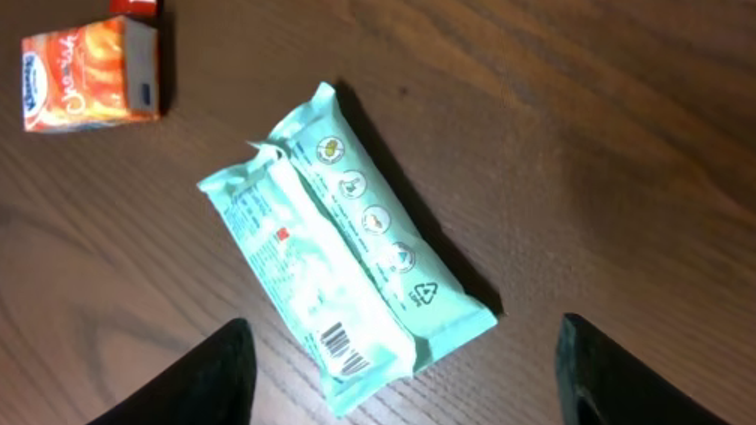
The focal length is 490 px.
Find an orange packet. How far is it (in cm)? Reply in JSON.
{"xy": [89, 75], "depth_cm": 24.7}
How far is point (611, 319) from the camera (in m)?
0.199
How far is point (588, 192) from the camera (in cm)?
20.5
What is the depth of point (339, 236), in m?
0.211
